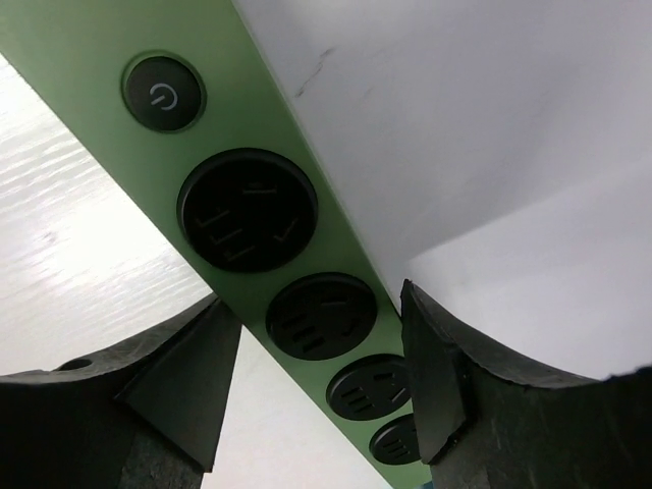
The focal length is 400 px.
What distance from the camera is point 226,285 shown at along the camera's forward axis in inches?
4.71

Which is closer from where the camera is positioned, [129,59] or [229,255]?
[129,59]

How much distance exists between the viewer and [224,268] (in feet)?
0.368

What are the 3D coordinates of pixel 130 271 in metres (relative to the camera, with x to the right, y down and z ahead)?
(-0.074, 0.011, 0.144)

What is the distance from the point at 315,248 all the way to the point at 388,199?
0.136 ft

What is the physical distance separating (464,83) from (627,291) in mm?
148

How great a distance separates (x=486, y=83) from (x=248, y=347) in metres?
0.108

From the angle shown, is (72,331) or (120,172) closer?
(120,172)

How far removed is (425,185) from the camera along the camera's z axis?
145mm

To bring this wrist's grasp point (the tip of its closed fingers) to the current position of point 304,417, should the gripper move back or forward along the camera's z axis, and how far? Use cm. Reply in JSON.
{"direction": "forward", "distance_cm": 5.7}

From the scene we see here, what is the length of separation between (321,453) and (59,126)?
209 millimetres

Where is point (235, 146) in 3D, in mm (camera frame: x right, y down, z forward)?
(-24, -23, 97)

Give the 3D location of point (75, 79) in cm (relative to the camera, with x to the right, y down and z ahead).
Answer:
(-5.4, -3.4, 8.2)

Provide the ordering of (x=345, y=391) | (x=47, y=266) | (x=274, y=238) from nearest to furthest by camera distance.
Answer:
(x=345, y=391) → (x=274, y=238) → (x=47, y=266)

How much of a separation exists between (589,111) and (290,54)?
0.346ft

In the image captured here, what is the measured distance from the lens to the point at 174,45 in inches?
3.22

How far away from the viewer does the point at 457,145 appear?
138 mm

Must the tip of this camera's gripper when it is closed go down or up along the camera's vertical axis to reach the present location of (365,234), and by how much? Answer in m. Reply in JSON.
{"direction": "up", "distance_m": 0.021}

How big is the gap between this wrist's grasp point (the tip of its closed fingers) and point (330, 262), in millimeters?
31

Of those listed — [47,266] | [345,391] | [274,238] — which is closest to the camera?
[345,391]

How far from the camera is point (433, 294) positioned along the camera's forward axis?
176 millimetres

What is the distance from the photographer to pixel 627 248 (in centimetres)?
18.1

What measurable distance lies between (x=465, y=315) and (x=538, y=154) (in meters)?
0.079

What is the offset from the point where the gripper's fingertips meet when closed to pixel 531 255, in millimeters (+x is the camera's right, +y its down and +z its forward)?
(91, -13, 23)

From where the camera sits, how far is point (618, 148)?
150mm

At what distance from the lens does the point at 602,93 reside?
136mm

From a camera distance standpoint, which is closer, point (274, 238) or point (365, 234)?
point (274, 238)
